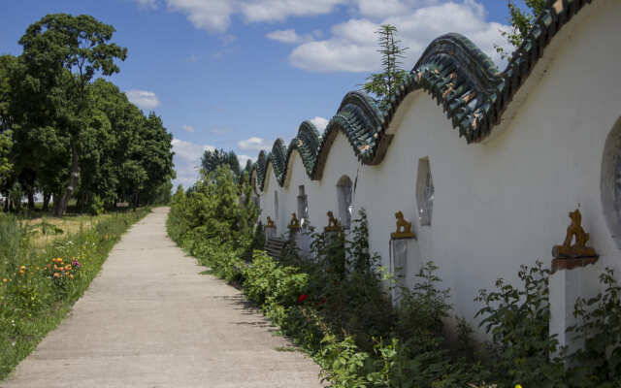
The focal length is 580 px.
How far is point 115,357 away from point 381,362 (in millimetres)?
3160

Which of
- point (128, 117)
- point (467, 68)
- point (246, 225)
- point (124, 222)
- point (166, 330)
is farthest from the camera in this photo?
point (128, 117)

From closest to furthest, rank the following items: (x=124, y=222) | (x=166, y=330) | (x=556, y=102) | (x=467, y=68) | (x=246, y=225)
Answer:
(x=556, y=102) → (x=467, y=68) → (x=166, y=330) → (x=246, y=225) → (x=124, y=222)

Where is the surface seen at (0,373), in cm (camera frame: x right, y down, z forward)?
(-301, 175, 561)

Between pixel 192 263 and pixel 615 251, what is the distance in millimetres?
15280

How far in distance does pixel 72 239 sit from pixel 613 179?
1508 cm

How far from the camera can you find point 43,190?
5072cm

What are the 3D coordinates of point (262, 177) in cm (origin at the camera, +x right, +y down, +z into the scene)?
(-175, -58, 2105)

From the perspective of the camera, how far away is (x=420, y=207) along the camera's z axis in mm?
7543

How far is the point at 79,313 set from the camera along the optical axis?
9.46 metres

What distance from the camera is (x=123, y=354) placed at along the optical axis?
6777 mm

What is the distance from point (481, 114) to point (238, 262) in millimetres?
9916

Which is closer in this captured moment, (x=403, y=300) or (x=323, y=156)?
(x=403, y=300)

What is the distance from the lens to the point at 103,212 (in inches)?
2013

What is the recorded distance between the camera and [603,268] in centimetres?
402

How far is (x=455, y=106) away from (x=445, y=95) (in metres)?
0.27

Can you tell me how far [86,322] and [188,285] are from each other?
4294 millimetres

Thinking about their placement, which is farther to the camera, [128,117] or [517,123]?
[128,117]

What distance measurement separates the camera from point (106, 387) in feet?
18.0

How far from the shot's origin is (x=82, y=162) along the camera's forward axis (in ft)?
138

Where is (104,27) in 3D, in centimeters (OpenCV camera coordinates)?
(-1386, -1118, 3888)

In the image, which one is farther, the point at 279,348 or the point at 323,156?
the point at 323,156

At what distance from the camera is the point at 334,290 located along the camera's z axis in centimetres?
852
